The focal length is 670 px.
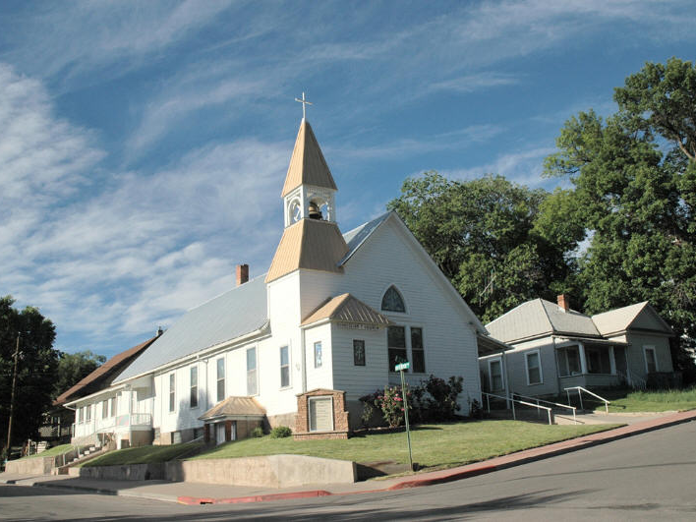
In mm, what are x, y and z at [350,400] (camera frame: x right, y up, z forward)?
(83, -4785, 23111)

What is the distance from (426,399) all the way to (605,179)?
2341 cm

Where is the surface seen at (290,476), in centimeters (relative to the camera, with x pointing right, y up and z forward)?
(-146, -545, 1706)

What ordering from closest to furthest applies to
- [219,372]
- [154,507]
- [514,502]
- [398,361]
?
[514,502]
[154,507]
[398,361]
[219,372]

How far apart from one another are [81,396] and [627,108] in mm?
43393

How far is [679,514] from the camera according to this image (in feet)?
25.9

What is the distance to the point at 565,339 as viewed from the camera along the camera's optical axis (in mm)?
35400

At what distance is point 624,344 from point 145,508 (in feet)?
96.8

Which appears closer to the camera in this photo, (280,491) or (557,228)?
(280,491)

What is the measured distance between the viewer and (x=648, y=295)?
40.0 metres

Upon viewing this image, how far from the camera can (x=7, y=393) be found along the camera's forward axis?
143 feet

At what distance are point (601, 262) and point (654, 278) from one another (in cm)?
319

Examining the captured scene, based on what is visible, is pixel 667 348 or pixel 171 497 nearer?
pixel 171 497

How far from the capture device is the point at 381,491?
14.0 meters

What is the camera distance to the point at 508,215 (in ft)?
169

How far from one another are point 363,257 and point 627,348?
19.0 meters

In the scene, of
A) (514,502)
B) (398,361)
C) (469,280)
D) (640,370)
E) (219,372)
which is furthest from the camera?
(469,280)

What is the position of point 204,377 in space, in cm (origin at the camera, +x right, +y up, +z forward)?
(-657, -538, 3092)

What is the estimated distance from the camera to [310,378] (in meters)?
23.9

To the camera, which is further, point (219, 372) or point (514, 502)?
point (219, 372)

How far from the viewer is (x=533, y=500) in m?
10.1

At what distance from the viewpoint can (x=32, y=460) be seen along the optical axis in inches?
1354

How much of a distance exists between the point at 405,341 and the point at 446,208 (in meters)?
25.4
